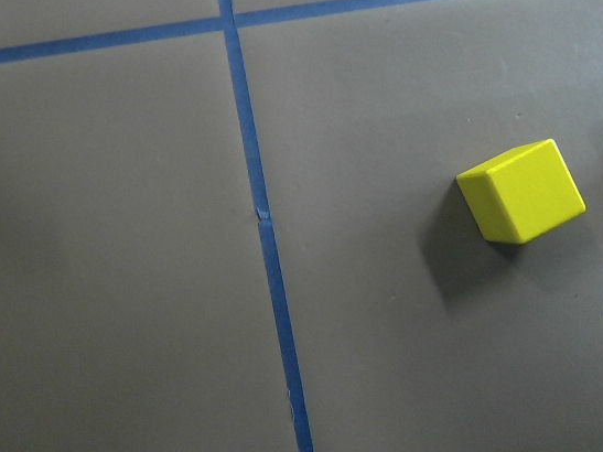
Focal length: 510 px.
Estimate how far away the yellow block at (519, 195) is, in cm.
31.1
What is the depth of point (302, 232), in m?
0.34
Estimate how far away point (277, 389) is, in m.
0.34
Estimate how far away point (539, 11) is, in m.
0.37
